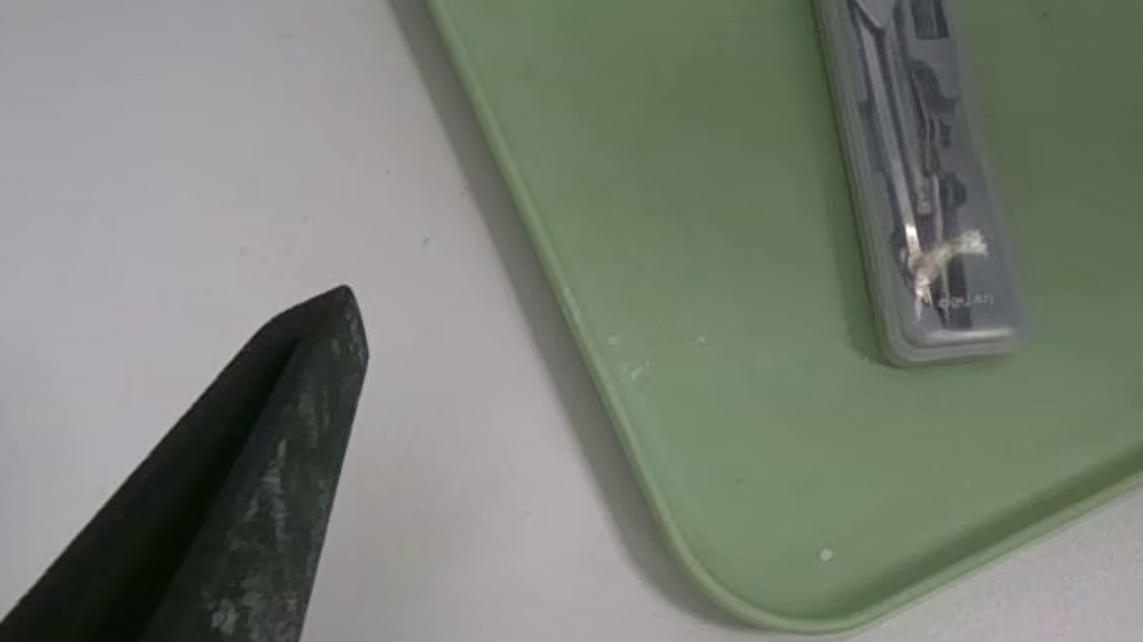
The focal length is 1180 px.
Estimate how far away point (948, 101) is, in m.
0.290
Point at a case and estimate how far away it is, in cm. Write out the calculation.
Position in the image: (912, 126)
Edge pixels: (841, 142), (973, 115)
Size in pixels = √((973 − 841)² + (142 − 115)²) = 135 px
Actual size ≈ 3.5 cm
Distance = focal length × actual size ÷ size in pixels = 1180 × 3.5 ÷ 135 = 30.6 cm
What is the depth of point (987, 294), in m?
0.278
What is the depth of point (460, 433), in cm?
25.8
